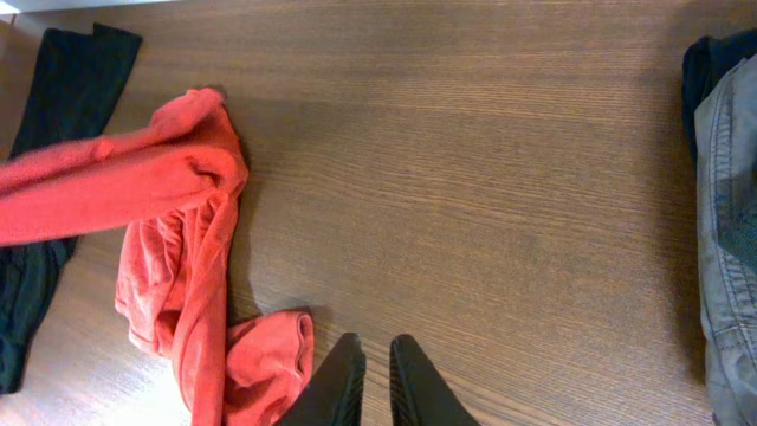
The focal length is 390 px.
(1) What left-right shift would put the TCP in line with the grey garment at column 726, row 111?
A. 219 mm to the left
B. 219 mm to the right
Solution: B.
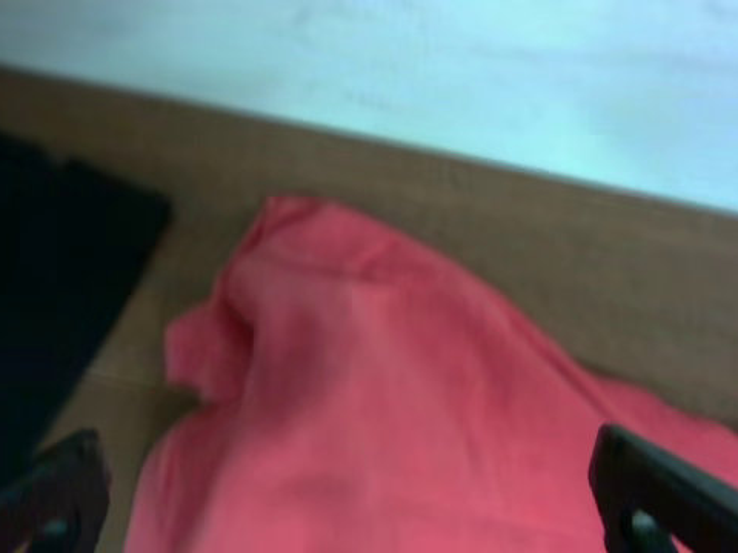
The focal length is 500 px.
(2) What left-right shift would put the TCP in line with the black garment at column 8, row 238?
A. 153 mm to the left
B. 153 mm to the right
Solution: A.
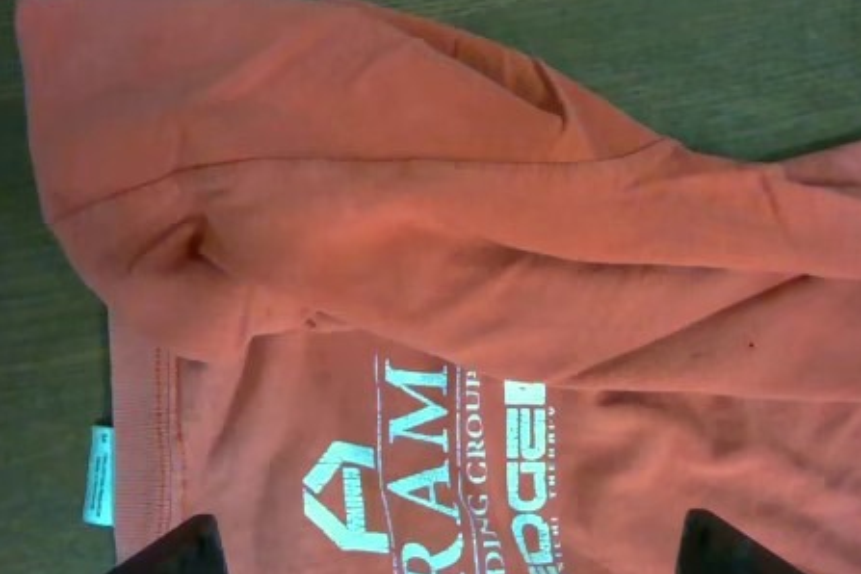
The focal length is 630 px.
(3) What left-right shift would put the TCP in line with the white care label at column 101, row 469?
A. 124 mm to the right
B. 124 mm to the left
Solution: B.
